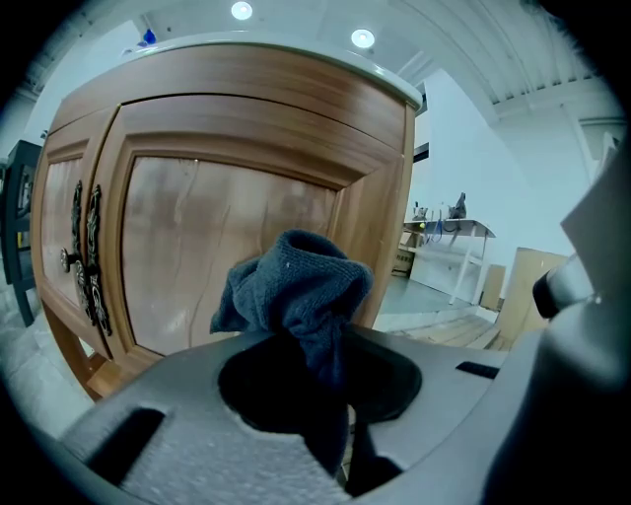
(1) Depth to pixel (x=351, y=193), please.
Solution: Roughly 10.2 centimetres.
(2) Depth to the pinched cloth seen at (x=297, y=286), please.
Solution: Roughly 7.4 centimetres.
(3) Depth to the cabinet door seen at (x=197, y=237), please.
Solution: Roughly 8.7 centimetres.
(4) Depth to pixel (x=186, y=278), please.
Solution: Roughly 8.9 centimetres.
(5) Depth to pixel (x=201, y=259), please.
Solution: Roughly 9.0 centimetres.
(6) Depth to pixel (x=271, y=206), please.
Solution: Roughly 9.7 centimetres.
